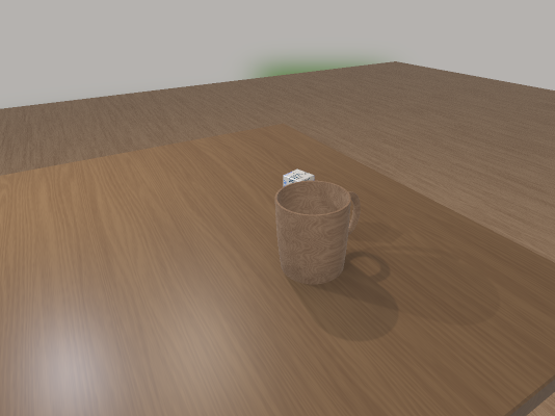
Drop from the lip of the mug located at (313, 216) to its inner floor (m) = 0.098 m
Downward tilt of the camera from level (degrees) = 29°
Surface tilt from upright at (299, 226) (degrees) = 1°
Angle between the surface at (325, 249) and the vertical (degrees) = 3°
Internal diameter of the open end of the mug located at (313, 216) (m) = 0.089 m
